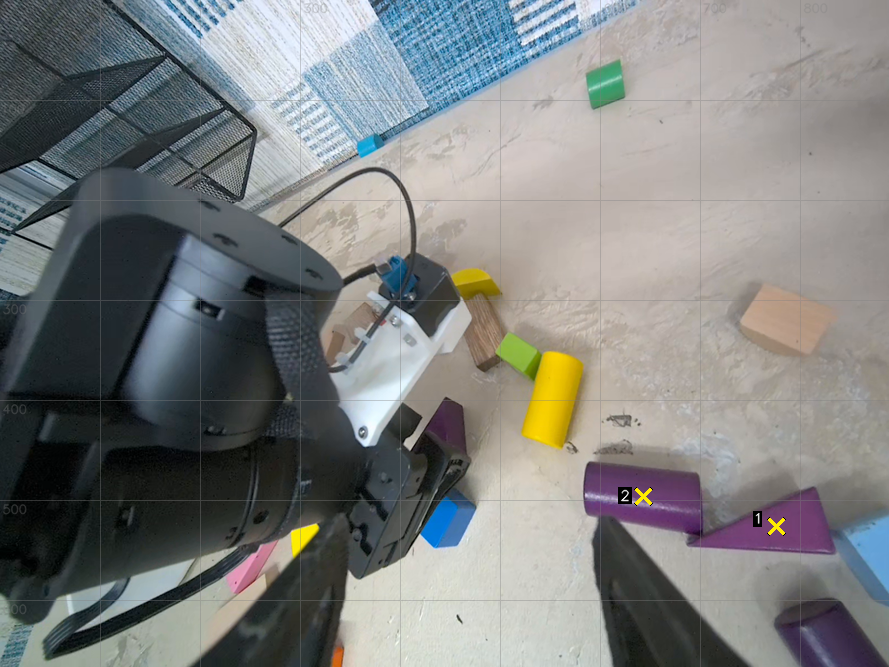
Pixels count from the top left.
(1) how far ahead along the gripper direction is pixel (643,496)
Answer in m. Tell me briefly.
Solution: Close to 0.086 meters.
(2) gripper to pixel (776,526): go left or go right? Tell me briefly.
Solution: Easy: right.
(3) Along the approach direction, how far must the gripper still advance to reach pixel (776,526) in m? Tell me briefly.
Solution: About 0.058 meters.
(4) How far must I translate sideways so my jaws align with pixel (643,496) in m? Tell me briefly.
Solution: 0.094 meters to the right.
